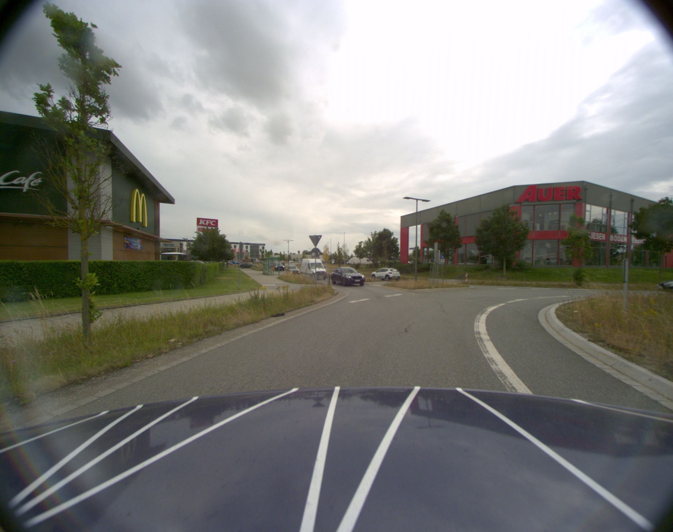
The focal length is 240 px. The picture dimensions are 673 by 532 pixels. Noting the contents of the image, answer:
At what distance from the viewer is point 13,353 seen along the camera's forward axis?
3.92 metres

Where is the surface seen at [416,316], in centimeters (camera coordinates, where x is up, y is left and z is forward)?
(-155, -258, 771)

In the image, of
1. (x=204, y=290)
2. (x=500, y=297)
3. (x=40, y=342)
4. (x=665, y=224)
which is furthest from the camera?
(x=665, y=224)

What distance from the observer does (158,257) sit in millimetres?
26634

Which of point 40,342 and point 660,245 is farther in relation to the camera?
point 660,245

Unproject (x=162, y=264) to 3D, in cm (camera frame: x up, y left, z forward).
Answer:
(25, 974, 1315)

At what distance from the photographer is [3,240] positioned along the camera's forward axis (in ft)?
44.4

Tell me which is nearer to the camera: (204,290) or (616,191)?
(204,290)

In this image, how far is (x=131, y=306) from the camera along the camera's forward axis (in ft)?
28.6

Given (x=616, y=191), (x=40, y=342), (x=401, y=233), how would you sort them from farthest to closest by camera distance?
(x=401, y=233) → (x=616, y=191) → (x=40, y=342)

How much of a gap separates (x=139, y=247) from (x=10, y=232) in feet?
25.2

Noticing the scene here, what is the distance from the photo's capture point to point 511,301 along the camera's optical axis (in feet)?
35.7

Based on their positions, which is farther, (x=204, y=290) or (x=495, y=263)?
(x=495, y=263)

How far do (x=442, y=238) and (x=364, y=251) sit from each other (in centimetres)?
1741

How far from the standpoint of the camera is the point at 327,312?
836cm

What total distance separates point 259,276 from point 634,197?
182ft

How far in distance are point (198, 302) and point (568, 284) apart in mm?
28102

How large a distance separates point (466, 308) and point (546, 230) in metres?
31.3

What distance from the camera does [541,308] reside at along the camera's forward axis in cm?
893

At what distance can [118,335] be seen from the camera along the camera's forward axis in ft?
14.7

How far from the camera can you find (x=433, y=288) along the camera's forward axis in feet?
53.9

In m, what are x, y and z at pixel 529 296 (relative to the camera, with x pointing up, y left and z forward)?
(-1.51, -10.42, 12.85)

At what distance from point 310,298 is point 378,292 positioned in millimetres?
5473
